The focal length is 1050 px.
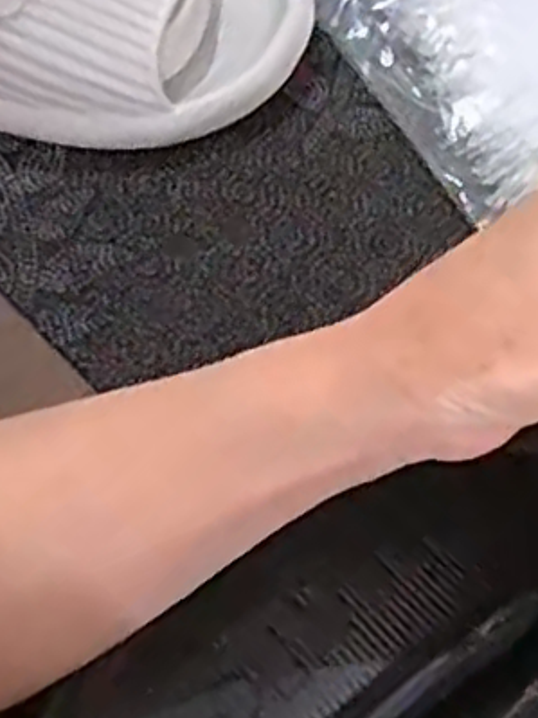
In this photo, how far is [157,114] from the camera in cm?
41.3

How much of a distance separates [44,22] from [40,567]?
0.682 ft

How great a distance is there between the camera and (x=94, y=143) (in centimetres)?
42.3

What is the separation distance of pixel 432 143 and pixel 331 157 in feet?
0.136

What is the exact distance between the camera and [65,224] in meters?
0.415

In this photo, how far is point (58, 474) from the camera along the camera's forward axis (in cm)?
30.3

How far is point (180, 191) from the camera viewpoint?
420 millimetres

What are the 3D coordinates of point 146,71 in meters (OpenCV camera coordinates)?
(-0.047, -0.111, 0.406)

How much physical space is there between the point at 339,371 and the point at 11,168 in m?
0.207

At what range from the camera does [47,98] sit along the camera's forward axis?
0.412m

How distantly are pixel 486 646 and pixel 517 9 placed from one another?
27.2cm

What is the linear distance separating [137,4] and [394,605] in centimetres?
24.9

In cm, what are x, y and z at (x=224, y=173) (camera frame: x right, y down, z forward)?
(-1.8, -7.5, 42.4)

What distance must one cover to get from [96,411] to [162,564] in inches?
1.86

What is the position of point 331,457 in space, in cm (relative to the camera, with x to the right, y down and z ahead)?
(1.7, 2.6, 28.3)

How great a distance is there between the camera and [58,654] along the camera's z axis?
1.033 feet

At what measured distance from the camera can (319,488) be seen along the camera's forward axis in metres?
0.295

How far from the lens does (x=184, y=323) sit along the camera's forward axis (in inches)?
15.72
